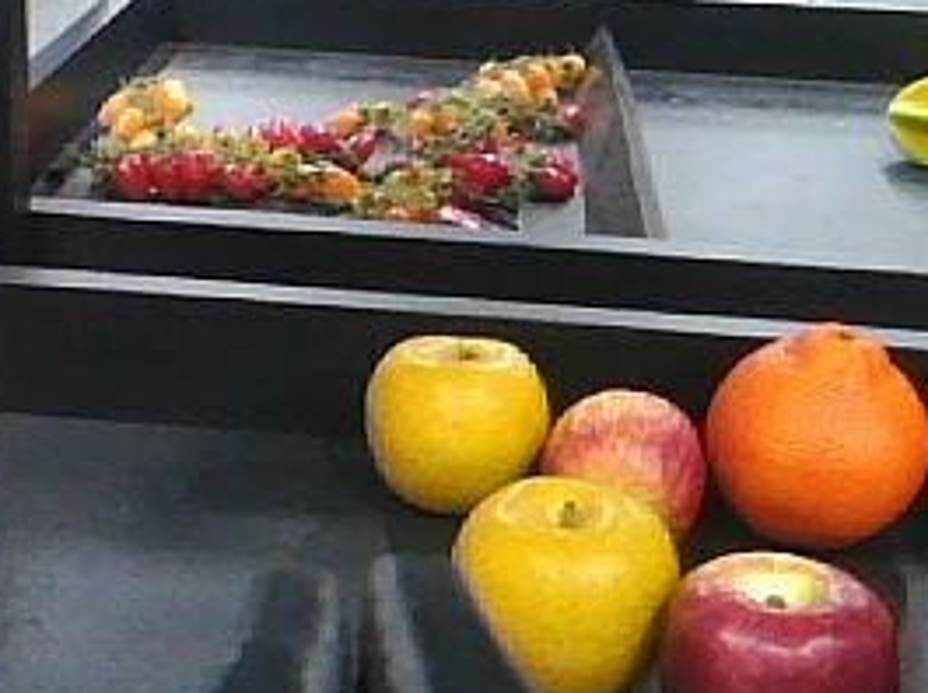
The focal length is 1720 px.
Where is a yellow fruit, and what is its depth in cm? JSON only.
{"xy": [572, 568], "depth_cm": 60.9}
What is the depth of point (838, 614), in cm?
57.6
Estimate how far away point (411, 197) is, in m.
1.13
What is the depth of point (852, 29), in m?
1.56
